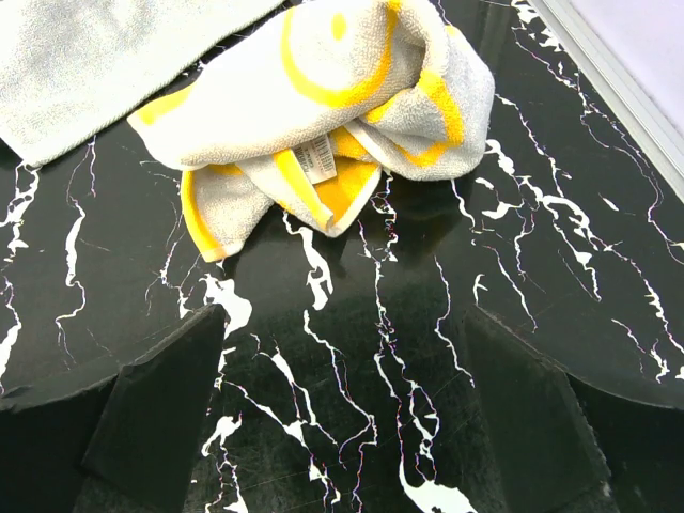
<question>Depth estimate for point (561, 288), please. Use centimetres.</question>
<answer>21.5cm.</answer>
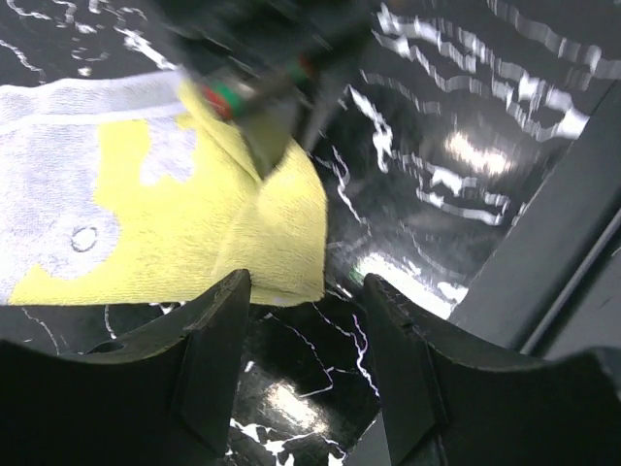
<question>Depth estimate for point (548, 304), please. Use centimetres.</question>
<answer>17.8cm.</answer>
